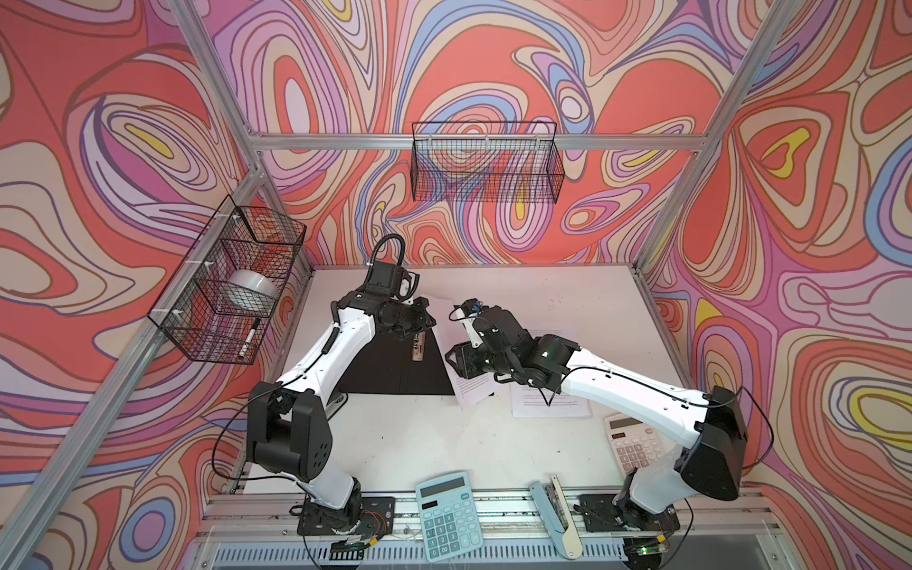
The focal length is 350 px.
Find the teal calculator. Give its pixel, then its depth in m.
(448, 512), 0.733 m
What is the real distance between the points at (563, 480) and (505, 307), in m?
0.518
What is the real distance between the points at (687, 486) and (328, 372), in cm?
52.1
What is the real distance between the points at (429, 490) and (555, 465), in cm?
30.2
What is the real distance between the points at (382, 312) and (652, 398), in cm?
43.8
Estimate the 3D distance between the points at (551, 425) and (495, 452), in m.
0.159
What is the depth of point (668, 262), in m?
1.133
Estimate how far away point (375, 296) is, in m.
0.628
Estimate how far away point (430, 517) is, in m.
0.729
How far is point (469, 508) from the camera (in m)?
0.739
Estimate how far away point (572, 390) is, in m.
0.523
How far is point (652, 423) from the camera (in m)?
0.472
